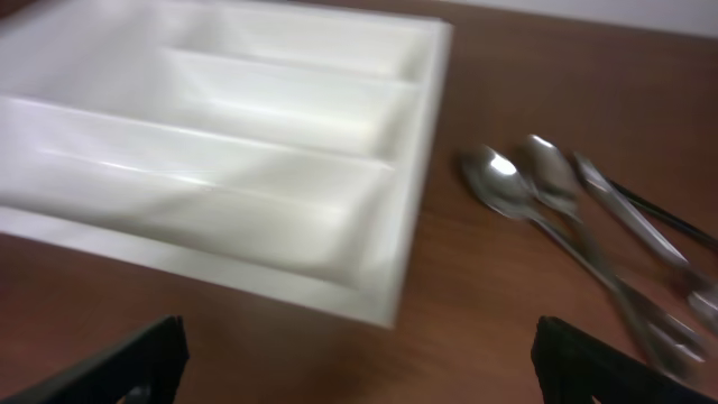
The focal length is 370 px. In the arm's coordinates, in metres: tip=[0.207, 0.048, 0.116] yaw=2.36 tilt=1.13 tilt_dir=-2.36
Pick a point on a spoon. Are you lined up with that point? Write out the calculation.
Spoon: pixel (495, 180)
Going straight down, the gripper lands: below the picture
Offset right in the picture ≈ 0.111 m
Offset up in the picture ≈ 0.166 m
Picture right, in the arm's axes = (cos(yaw), sin(yaw)) = (cos(2.36), sin(2.36)) = (-0.710, 0.704)
Picture up, in the arm's axes = (-sin(yaw), cos(yaw)) = (-0.704, -0.710)
Move = offset right * picture right + offset up * picture up = 0.111 * (-0.710, 0.704) + 0.166 * (-0.704, -0.710) = (-0.196, -0.040) m
Target = tip + move = (0.207, 0.048) + (-0.196, -0.040) = (0.011, 0.008) m
Length of the move = sqrt((-0.196)^2 + (-0.040)^2) = 0.200 m
Lined up (within 0.02 m)? 0.200 >= 0.02, so no
